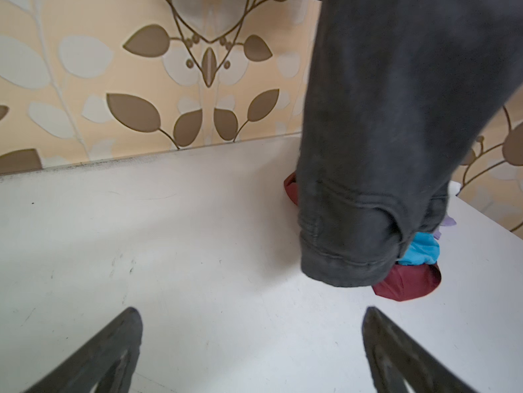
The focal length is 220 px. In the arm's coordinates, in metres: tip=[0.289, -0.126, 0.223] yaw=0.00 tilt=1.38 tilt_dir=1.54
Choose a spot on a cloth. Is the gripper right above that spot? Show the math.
Cloth: at (421, 62)
Spot straight below the gripper: below the picture
Gap right in the picture: about 0.094 m
Gap up in the picture: about 0.109 m
Picture right, in the arm's axes = (cos(yaw), sin(yaw)) = (cos(0.00), sin(0.00)) = (1.000, 0.000)
Picture up, in the arm's axes = (-sin(yaw), cos(yaw)) = (0.000, 1.000)
Move = gap right * picture right + gap up * picture up = 0.094 * (1.000, 0.000) + 0.109 * (0.000, 1.000) = (0.094, 0.109) m
Goal = tip + move = (0.289, -0.126) + (0.094, 0.109) = (0.383, -0.017) m
Length of the move = sqrt(0.094^2 + 0.109^2) = 0.144 m
Lined up (within 0.02 m)? 0.144 >= 0.02, so no
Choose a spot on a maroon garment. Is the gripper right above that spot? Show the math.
Maroon garment: at (410, 282)
Spot straight below the gripper: below the picture
Gap right in the picture: about 0.285 m
Gap up in the picture: about 0.150 m
Picture right, in the arm's axes = (cos(yaw), sin(yaw)) = (cos(0.00), sin(0.00)) = (1.000, 0.000)
Picture up, in the arm's axes = (-sin(yaw), cos(yaw)) = (0.000, 1.000)
Move = gap right * picture right + gap up * picture up = 0.285 * (1.000, 0.000) + 0.150 * (0.000, 1.000) = (0.285, 0.150) m
Goal = tip + move = (0.289, -0.126) + (0.285, 0.150) = (0.574, 0.024) m
Length of the move = sqrt(0.285^2 + 0.150^2) = 0.322 m
Lined up (within 0.02 m)? 0.322 >= 0.02, so no
